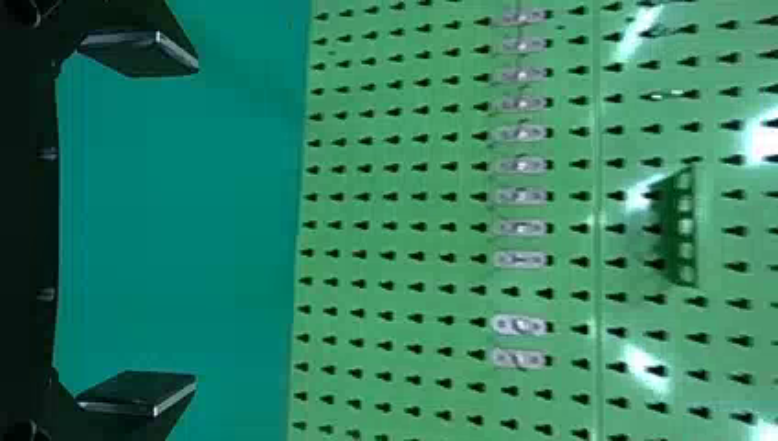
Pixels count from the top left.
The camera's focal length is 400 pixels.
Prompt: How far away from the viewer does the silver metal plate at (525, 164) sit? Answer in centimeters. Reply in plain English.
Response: It's about 62.4cm away.

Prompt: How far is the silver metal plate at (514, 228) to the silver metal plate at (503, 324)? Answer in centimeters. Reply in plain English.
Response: Straight line: 14.9cm.

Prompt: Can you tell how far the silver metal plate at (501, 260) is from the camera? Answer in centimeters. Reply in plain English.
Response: 62.0cm.

